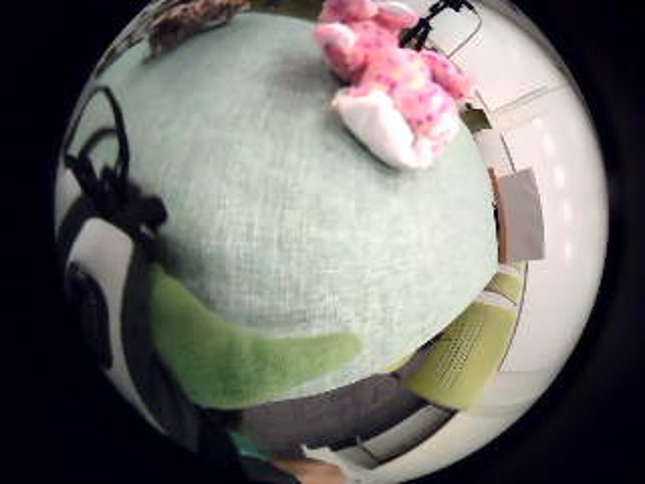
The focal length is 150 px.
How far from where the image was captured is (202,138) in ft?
0.201

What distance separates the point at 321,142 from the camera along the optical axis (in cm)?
8.6
